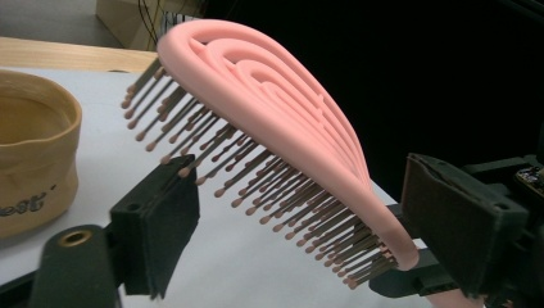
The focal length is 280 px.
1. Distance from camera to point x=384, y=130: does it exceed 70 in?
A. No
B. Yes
A. No
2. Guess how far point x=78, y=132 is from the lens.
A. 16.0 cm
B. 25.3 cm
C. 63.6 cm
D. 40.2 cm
A. 16.0 cm
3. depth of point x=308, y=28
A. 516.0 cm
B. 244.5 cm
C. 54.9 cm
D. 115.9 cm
D. 115.9 cm
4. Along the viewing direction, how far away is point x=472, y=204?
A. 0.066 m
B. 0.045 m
A. 0.066 m
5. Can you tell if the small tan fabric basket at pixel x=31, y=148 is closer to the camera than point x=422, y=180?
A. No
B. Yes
A. No
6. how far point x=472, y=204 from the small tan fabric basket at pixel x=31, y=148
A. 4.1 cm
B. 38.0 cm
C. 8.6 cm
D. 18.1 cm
D. 18.1 cm
